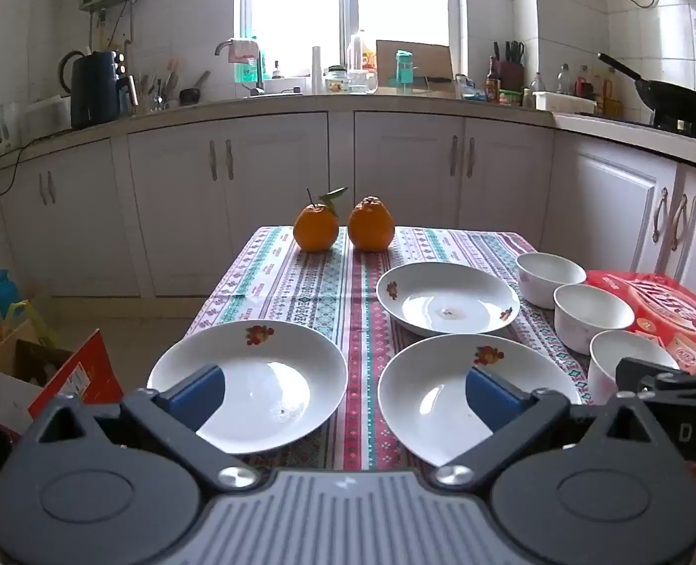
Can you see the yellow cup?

No

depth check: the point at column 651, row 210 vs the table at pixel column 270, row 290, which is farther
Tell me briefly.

The point at column 651, row 210 is the more distant one.

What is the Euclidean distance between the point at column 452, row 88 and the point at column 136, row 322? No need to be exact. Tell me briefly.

Close to 69 inches.

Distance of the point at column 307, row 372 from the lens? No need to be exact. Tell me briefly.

I'd estimate 14 inches.

